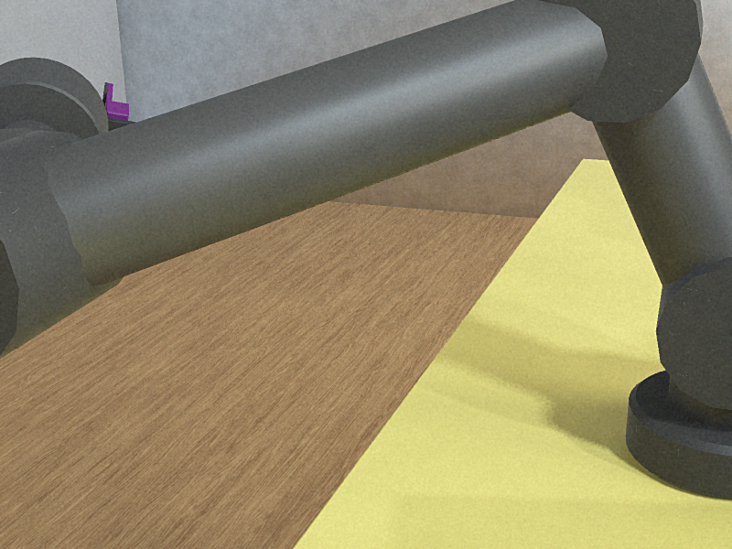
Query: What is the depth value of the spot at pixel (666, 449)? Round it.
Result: 57 cm
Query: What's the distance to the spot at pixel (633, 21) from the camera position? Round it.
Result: 50 cm
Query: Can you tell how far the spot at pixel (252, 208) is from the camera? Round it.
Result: 46 cm
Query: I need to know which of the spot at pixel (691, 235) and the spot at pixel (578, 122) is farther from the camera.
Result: the spot at pixel (578, 122)
